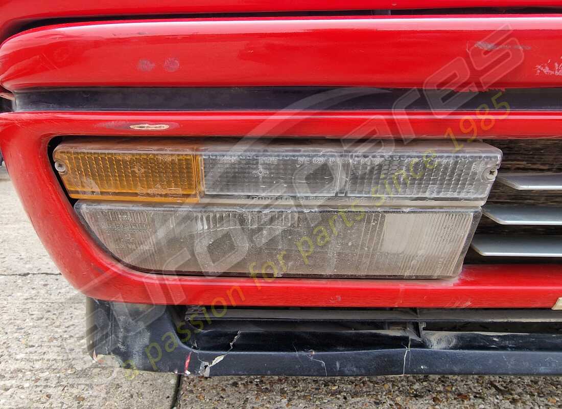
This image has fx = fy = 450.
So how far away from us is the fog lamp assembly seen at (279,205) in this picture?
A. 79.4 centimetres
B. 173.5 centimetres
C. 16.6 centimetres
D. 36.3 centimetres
D.
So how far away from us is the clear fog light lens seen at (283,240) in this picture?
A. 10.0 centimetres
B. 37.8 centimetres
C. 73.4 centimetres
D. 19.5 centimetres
B.
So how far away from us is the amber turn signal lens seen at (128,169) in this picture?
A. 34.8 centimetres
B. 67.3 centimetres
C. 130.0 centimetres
A.
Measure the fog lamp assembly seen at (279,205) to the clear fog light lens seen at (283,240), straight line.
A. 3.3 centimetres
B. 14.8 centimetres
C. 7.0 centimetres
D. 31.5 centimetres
A.
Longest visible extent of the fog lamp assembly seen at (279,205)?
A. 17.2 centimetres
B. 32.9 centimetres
B.
